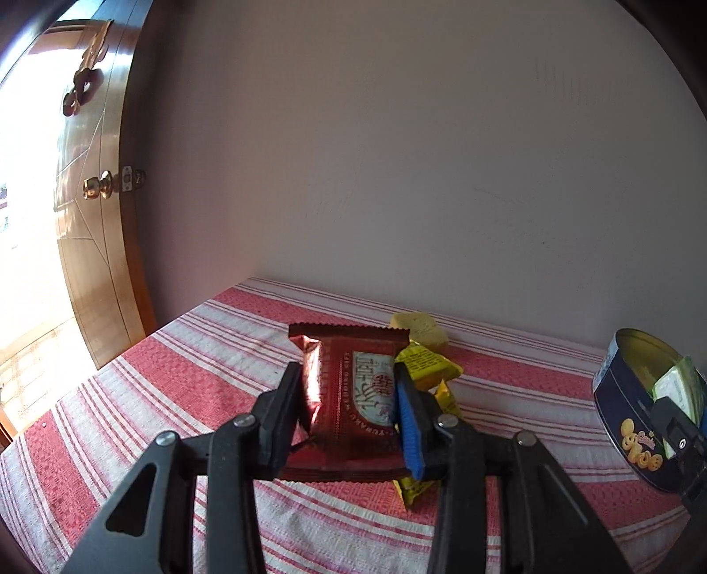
Relative to the camera, pixel (552, 302) sits at a depth of 0.312 meters.
From the viewpoint of this photo, pixel (457, 87) is 0.248 meters away.
The real-world distance between pixel (457, 87) and pixel (365, 258) is approximately 0.283 meters.
The distance between the lens and pixel (365, 258) is 0.389 meters.
Relative to the camera, pixel (311, 202) sits at a depth of 0.382 meters.
The camera sees pixel (322, 213) at a depth of 0.384 meters.
By my estimate, pixel (378, 427) is 0.087 meters from the camera.
